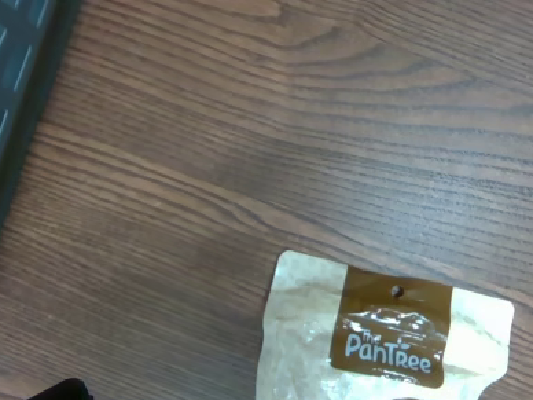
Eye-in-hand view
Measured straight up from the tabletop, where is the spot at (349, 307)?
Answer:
1.6 centimetres
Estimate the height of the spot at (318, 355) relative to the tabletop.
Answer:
2.4 centimetres
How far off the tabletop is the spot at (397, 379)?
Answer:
2.7 centimetres
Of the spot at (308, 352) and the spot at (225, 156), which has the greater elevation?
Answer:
the spot at (308, 352)
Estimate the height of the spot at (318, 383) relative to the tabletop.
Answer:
2.3 centimetres
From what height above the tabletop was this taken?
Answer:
28.8 centimetres
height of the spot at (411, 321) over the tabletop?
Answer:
1.7 centimetres
